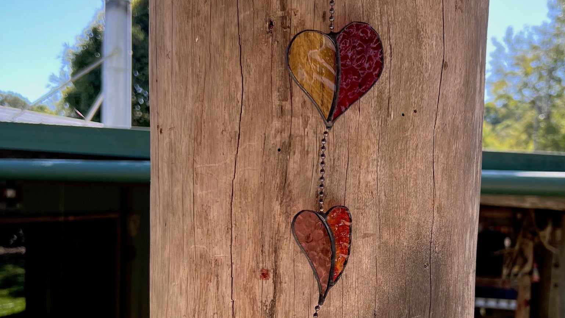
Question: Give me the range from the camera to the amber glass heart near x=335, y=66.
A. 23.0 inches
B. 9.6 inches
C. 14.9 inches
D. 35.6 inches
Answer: A.

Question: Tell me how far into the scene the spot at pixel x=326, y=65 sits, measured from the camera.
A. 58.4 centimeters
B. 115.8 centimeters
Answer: A.

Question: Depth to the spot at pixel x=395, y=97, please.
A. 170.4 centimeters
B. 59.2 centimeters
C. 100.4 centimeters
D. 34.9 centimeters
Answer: B.

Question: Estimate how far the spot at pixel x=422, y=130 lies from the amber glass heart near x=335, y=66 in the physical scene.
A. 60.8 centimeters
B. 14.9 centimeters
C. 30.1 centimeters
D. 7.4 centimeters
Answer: D.

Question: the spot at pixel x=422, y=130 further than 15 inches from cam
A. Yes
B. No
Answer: A.

